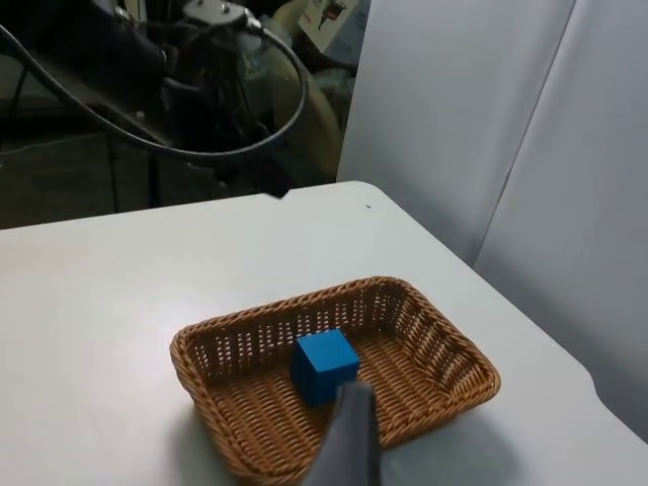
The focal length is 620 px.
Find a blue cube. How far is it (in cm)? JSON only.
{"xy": [325, 366], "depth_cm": 59.7}
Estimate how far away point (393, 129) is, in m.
1.08
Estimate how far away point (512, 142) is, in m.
0.86
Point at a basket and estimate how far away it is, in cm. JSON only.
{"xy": [425, 349], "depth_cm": 70.1}
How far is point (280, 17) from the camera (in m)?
2.17
